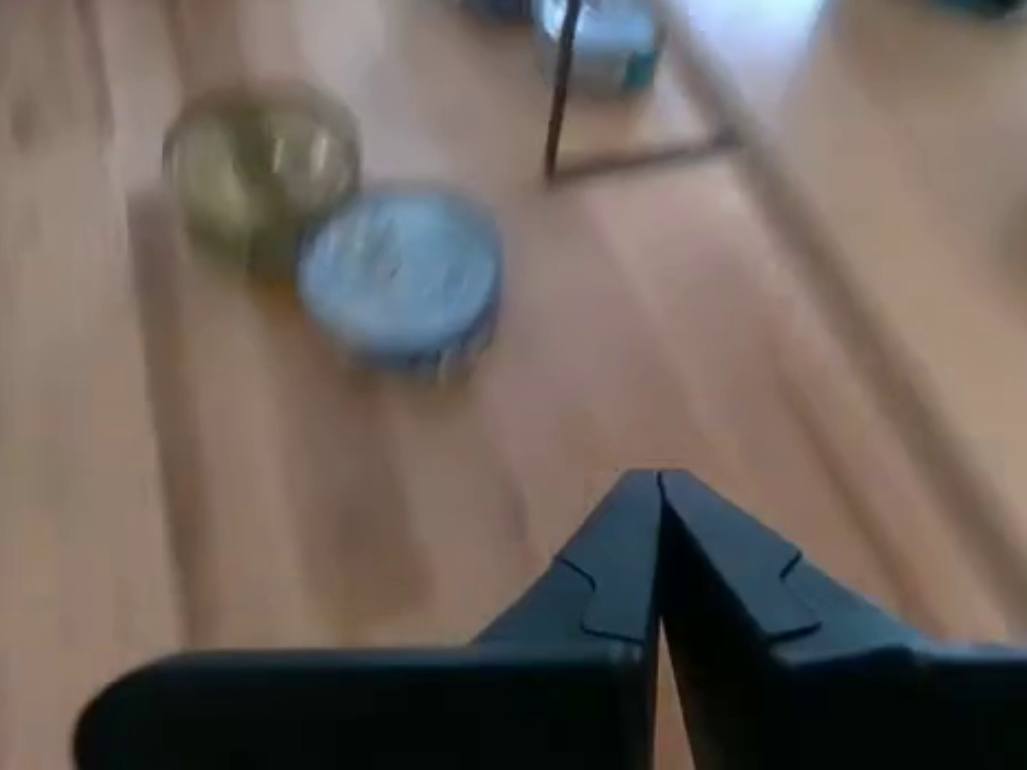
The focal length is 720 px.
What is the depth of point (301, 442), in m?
0.290
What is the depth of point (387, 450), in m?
0.295
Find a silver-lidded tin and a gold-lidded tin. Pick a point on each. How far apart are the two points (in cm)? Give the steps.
Silver-lidded tin: at (400, 275), depth: about 30.1 cm
Gold-lidded tin: at (260, 141), depth: about 31.9 cm
Offset across the image: about 9.3 cm
Depth offset = 31.9 - 30.1 = 1.8 cm
Total distance = sqrt(offset across the image^2 + depth offset^2) = sqrt(9.3^2 + 1.8^2) = 9.5 cm
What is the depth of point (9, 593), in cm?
24.5
